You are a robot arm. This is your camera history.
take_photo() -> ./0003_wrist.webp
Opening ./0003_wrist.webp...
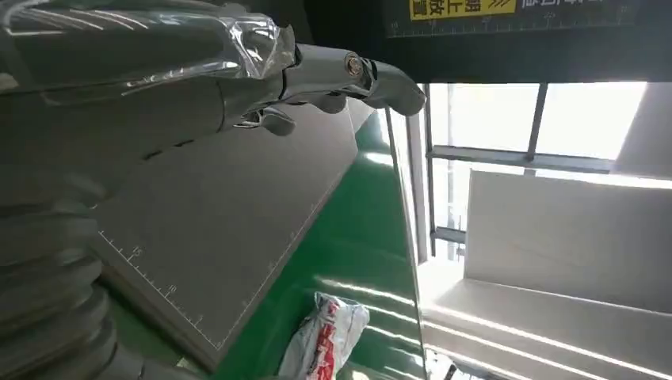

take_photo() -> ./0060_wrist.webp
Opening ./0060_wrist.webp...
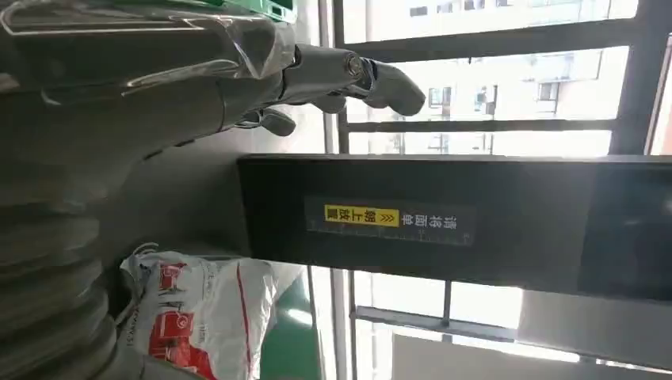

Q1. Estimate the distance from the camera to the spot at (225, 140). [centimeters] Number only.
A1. 44.7

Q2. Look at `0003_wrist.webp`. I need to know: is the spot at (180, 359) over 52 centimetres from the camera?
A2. no

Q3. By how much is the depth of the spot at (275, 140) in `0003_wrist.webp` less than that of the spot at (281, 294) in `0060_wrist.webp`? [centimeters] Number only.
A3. 29.3

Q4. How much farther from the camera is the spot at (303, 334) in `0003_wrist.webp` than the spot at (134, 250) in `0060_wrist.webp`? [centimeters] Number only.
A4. 15.7

